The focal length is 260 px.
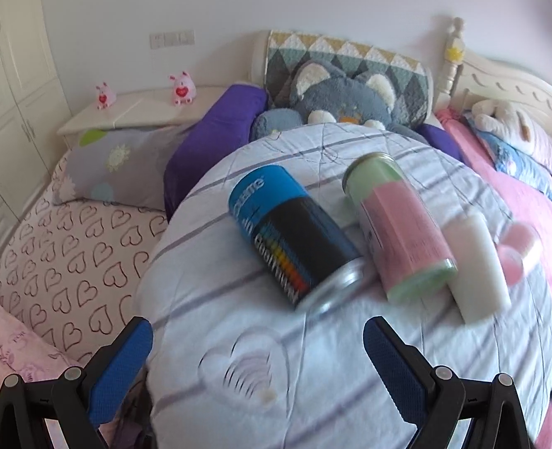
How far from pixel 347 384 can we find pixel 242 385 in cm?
7.7

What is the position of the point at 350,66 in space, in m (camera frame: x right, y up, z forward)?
(0.295, 0.613, 0.821)

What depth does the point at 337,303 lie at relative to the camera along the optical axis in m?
0.20

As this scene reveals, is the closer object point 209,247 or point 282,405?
point 282,405

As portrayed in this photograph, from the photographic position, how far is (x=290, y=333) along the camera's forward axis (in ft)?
0.59

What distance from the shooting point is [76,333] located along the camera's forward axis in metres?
0.52

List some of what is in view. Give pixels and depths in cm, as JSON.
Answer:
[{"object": "green-and-pink jar", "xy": [398, 230], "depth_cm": 18.5}, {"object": "blue-and-black can", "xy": [291, 237], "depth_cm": 17.1}, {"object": "cushion", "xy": [345, 387], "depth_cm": 15.3}, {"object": "heart-print bed", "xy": [67, 262], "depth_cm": 66.3}]

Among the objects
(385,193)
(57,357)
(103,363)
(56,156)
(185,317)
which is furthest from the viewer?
(56,156)

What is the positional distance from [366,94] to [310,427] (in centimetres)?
92.0

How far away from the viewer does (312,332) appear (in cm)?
18.0

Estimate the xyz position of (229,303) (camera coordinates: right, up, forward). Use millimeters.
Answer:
(-36, -61, 191)

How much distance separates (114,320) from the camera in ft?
1.85

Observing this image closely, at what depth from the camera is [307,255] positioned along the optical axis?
162mm

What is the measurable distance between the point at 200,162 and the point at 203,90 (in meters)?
0.79

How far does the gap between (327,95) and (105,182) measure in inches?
34.18

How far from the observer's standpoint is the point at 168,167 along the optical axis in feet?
1.85

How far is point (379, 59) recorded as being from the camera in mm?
813

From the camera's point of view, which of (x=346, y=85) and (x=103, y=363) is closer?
(x=103, y=363)
